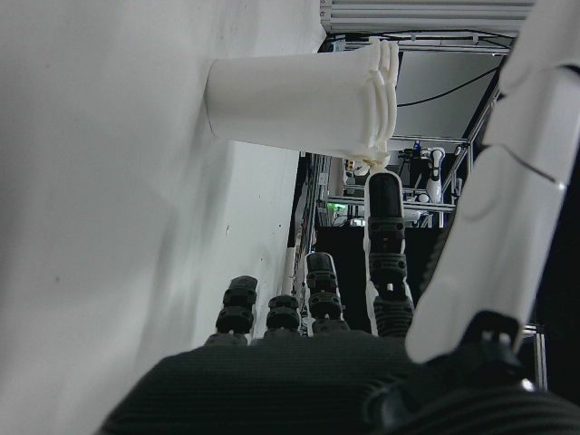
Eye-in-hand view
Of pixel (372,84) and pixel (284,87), pixel (372,84) is higher.
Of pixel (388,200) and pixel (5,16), pixel (5,16) is lower.
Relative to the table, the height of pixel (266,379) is eight centimetres.
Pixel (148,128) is zero centimetres above the table.
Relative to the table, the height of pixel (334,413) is nine centimetres.
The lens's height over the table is nine centimetres.
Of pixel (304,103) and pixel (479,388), pixel (479,388) is higher.
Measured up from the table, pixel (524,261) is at twelve centimetres.
